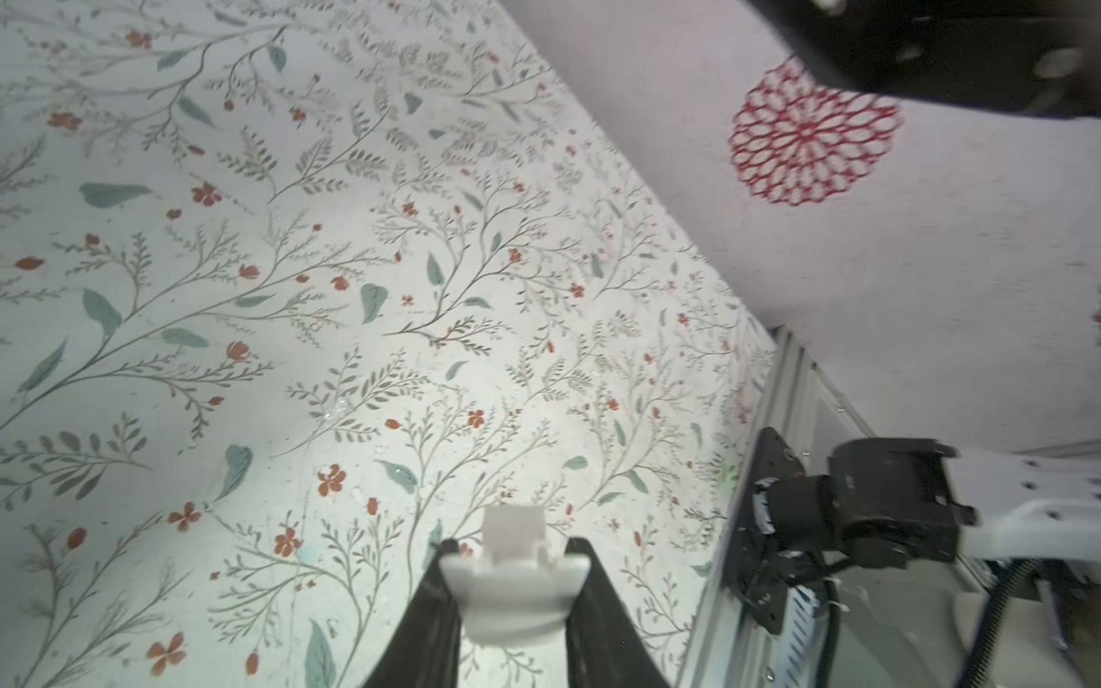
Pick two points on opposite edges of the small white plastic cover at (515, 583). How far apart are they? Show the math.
True size ≈ 2.4 cm
Edge pixels: (483, 548), (560, 632)
Size in the image = sqrt((560 - 483)^2 + (632 - 548)^2) = 114 px
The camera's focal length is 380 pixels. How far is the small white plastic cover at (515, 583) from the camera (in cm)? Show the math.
Depth = focal length * true size / size in the image = 380 * 2.4 / 114 = 8.0 cm
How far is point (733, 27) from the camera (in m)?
0.472
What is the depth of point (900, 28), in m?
0.126
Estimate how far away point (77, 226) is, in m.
0.222
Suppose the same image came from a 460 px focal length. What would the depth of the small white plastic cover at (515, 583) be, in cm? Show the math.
Depth = focal length * true size / size in the image = 460 * 2.4 / 114 = 9.7 cm
